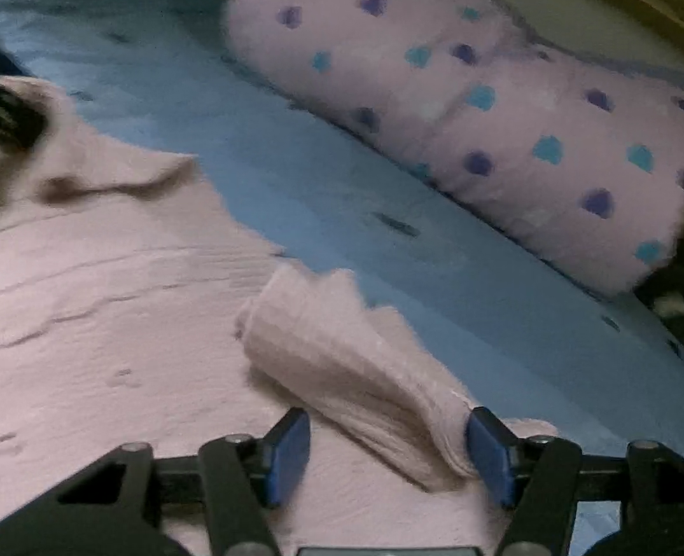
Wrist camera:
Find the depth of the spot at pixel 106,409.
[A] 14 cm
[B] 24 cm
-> [A]
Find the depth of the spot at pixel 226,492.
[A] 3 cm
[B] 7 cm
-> [B]
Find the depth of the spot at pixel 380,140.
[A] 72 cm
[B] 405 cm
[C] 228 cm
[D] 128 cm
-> [A]
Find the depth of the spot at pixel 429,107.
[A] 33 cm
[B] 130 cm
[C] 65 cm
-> [C]
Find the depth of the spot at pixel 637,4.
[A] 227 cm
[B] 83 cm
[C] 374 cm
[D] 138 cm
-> [B]
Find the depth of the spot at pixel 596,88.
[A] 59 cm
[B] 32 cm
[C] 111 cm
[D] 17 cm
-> [A]
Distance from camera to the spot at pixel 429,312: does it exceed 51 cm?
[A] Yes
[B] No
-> [B]
